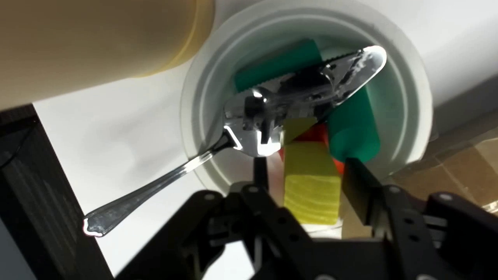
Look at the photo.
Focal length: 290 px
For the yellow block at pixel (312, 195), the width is 2.8 centimeters.
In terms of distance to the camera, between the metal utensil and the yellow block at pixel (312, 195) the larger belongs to the metal utensil.
